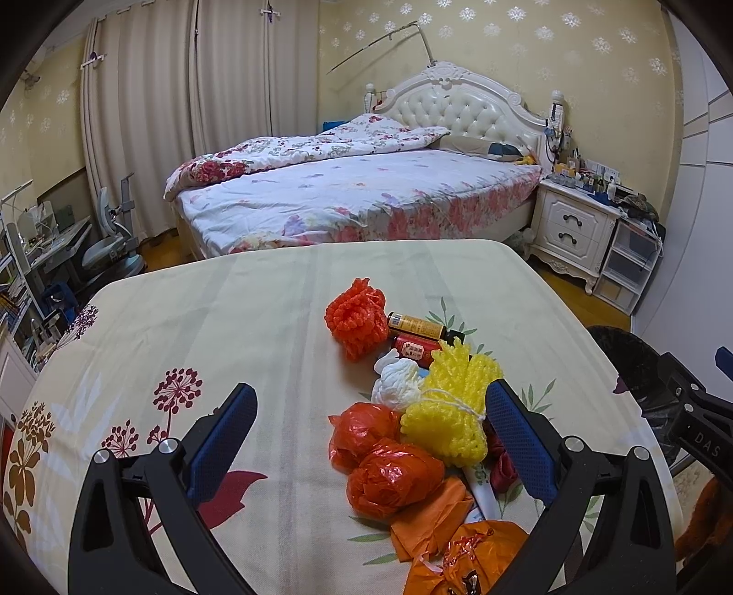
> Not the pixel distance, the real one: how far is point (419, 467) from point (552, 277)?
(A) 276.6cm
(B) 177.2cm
(B)
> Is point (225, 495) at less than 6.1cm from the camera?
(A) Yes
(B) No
(B)
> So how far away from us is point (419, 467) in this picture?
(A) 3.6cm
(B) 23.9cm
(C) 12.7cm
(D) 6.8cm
(C)
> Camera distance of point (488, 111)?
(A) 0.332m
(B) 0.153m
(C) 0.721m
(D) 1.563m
(D)
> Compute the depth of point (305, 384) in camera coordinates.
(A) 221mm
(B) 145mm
(A)
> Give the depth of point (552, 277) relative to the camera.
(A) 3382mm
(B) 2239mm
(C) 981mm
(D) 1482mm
(D)
